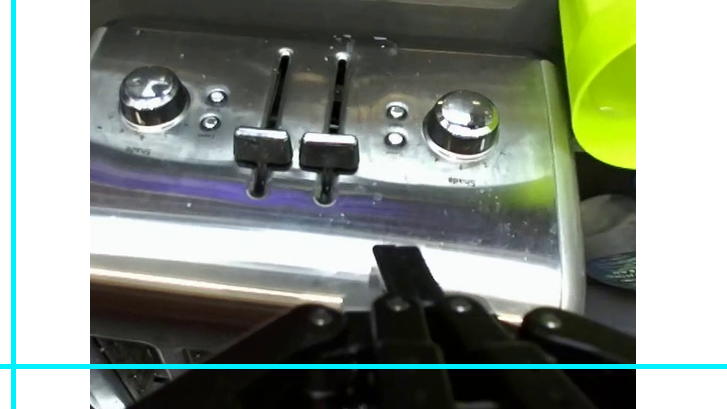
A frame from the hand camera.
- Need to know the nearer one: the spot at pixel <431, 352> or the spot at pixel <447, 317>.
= spot at pixel <431, 352>
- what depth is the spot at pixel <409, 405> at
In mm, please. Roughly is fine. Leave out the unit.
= 87
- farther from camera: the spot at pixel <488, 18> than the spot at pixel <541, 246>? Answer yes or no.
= Yes.
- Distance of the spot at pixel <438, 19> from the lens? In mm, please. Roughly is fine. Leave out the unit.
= 375
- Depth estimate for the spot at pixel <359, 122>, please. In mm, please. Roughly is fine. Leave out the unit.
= 308
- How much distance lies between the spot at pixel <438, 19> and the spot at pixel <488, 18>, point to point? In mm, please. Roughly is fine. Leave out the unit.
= 31
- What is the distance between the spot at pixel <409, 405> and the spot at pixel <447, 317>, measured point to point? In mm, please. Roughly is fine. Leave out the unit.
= 41
